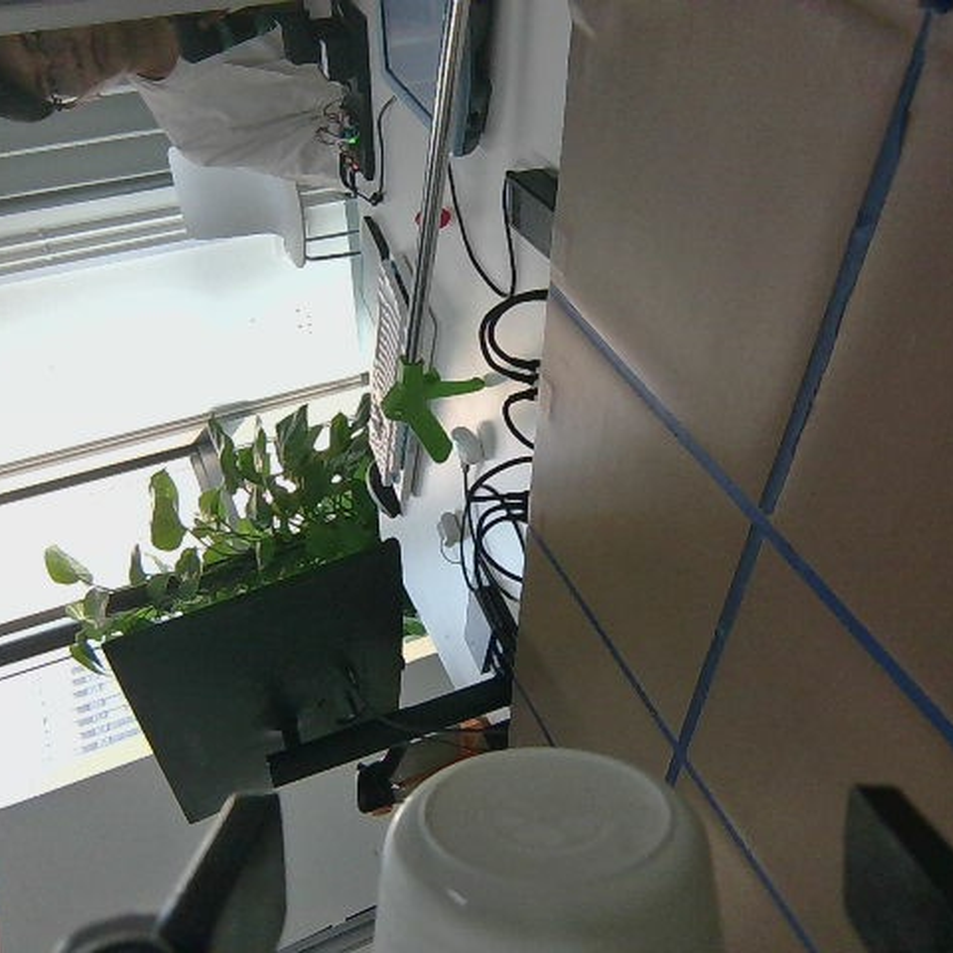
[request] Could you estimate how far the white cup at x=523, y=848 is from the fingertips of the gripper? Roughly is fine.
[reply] 0.01m.
